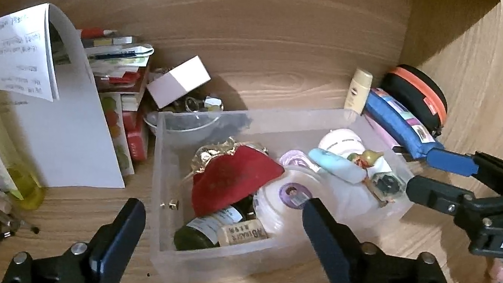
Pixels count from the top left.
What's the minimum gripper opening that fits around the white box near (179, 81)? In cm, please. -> ~3.3 cm
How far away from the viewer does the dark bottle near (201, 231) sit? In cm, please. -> ~16.0 cm
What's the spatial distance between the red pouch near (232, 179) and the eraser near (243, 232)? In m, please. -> ~0.048 m
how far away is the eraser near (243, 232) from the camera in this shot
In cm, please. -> ~16.1 cm
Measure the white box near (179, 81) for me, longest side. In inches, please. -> ~2.8 in
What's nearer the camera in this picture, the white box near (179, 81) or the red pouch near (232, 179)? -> The red pouch
